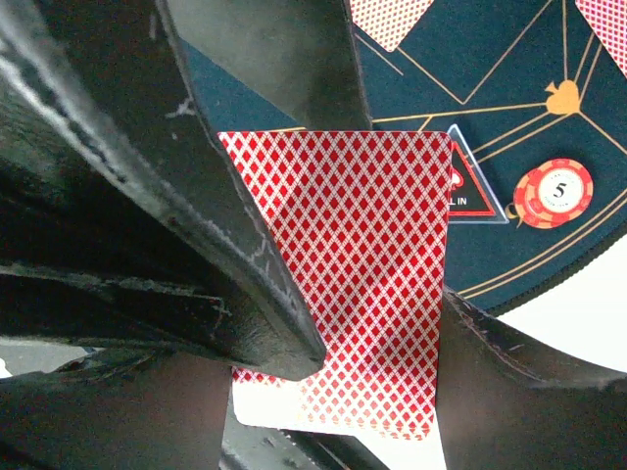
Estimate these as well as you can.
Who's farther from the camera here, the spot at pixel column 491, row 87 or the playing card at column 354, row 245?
The spot at pixel column 491, row 87 is further away.
